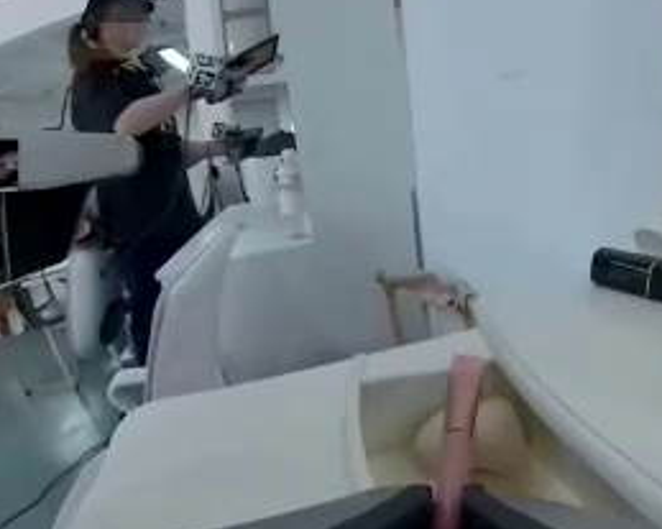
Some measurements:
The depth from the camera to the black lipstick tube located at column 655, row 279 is 15.1 cm.
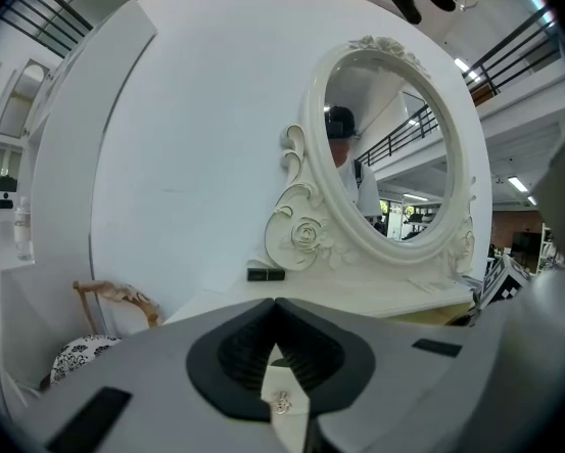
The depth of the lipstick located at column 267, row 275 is 27.9 cm.
